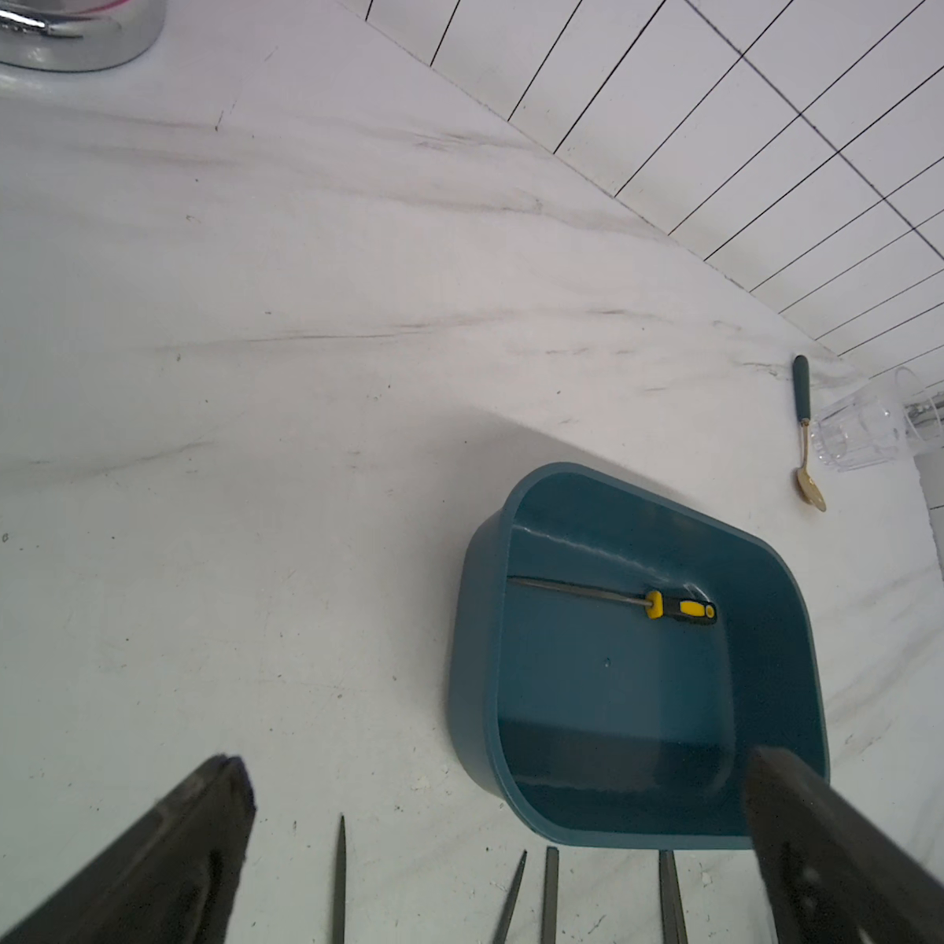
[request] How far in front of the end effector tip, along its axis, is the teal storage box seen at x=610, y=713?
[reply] 0.166 meters
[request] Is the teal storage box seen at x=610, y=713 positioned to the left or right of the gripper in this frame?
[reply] Right
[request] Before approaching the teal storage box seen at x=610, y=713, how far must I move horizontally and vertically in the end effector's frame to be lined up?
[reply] Right 0.081 meters / down 0.182 meters
